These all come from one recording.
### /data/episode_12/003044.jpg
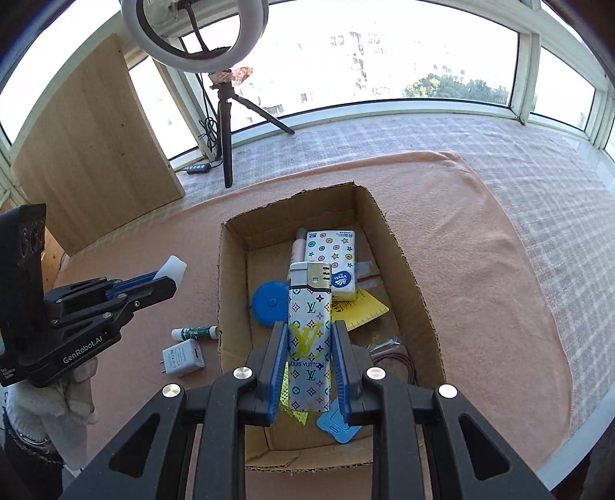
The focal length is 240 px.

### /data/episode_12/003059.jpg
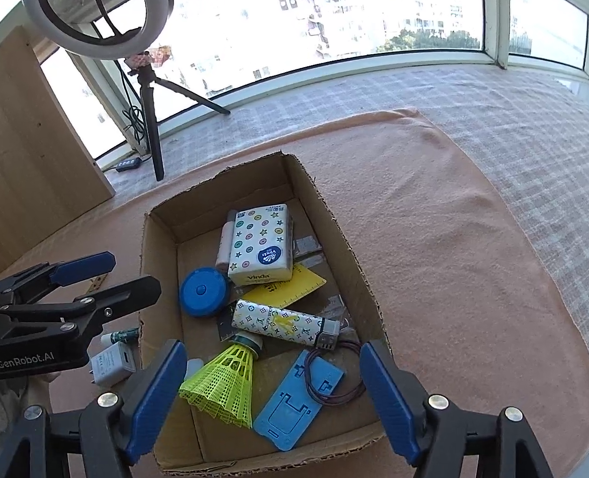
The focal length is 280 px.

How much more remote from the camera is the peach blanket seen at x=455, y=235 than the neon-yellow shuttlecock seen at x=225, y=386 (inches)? 3.2
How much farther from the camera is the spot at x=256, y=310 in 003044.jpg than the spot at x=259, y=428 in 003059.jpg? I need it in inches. 2.6
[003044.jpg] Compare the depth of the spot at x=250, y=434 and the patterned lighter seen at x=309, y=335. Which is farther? spot at x=250, y=434
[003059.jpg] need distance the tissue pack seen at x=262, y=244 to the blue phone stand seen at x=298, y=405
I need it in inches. 5.4
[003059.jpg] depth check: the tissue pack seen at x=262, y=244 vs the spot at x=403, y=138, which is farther spot at x=403, y=138
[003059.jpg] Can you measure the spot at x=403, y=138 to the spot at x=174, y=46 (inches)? 17.8
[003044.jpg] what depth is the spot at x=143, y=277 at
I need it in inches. 6.4
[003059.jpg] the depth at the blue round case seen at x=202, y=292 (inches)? 9.9
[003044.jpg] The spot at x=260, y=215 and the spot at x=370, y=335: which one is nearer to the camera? spot at x=370, y=335
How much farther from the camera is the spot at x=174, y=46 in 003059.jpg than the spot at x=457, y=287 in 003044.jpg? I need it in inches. 7.6
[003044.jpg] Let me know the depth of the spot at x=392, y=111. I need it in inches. 17.3
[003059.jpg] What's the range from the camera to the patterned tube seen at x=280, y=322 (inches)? 8.1
